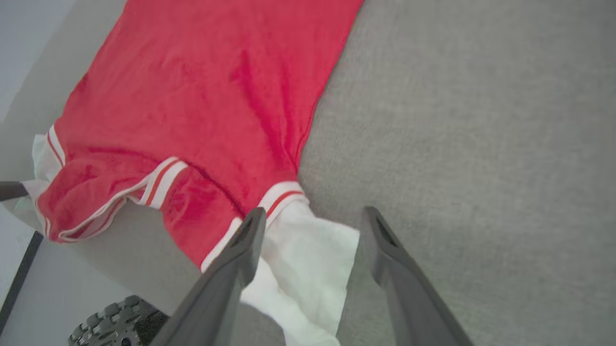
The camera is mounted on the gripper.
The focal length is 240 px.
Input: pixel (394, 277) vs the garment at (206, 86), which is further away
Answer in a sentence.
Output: Given pixel (394, 277) and the garment at (206, 86), the farther one from the lens is the garment at (206, 86).
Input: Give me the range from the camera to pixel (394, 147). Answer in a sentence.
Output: In this image, the depth of pixel (394, 147) is roughly 18.0 cm.
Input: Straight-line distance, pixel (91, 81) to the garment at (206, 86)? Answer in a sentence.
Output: Going straight from pixel (91, 81) to the garment at (206, 86) covers 19.4 cm.
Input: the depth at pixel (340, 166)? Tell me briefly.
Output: The z-distance from the camera to pixel (340, 166) is 18.6 cm.
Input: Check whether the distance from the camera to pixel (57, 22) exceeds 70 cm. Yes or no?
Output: No
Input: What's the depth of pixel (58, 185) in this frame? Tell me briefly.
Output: Along the camera's viewing axis, pixel (58, 185) is 25.6 cm out.
